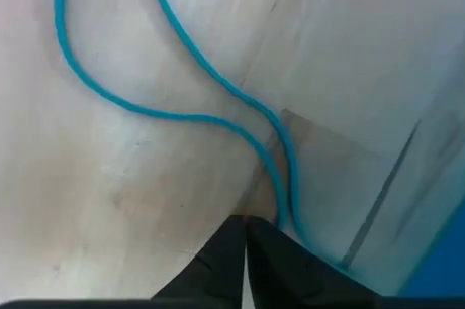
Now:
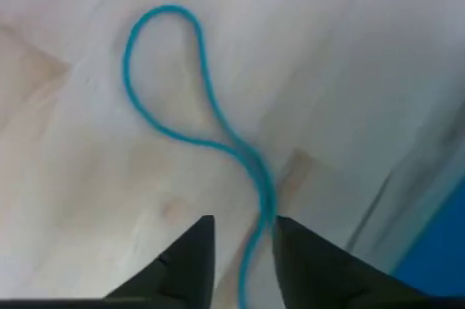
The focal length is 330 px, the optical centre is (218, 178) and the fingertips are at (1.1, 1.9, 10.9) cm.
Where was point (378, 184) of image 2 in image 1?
[401, 144]
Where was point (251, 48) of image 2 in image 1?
out of view
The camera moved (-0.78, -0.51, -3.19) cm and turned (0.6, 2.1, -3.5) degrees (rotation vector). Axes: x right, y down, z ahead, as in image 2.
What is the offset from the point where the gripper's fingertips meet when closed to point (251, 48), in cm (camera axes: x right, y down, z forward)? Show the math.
Match in image 1: out of view, so can't triangulate
Depth by eye ≈ 12.6 cm
Right of the camera = (x - centre x) · depth / focal length = (251 - 218) · 12.6 / 330 = 1.3 cm
Down from the camera = (y - centre y) · depth / focal length = (48 - 178) · 12.6 / 330 = -5.0 cm
Offset = (right, down, depth) - fingertips = (1.3, -5.0, 12.6) - (1.1, 1.9, 10.9) = (0.2, -6.9, 1.7) cm
Would the fingertips close on that exact spot? no
